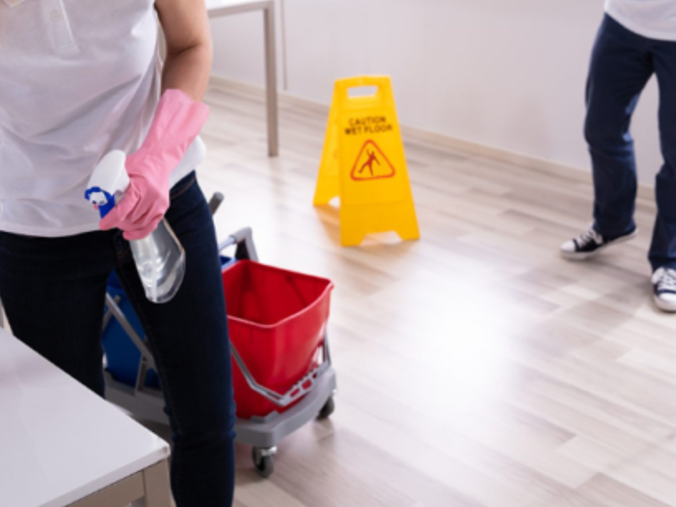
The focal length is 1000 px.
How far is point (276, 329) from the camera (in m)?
2.273
